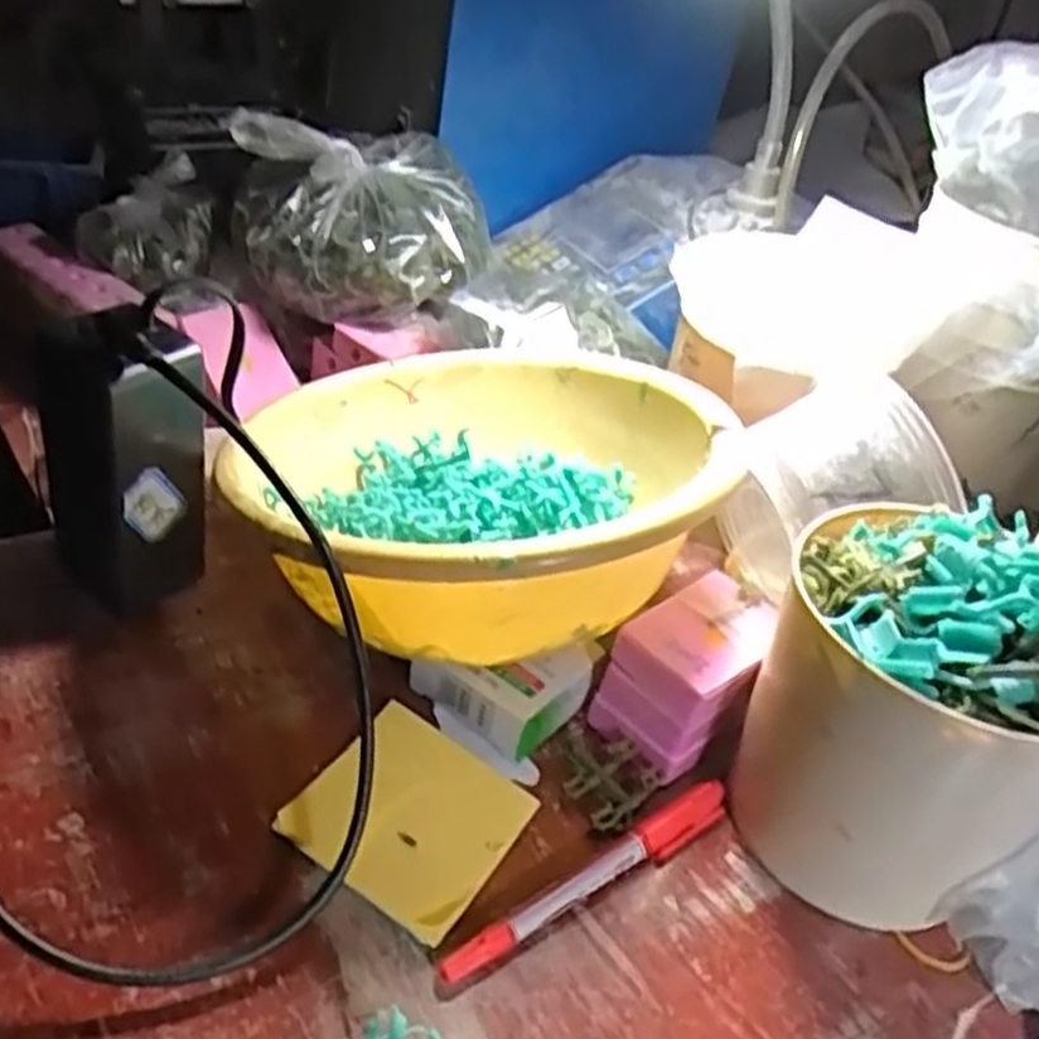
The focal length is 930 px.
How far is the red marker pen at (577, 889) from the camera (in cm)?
34.6
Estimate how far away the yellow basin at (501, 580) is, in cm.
43.6
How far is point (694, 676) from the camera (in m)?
0.376
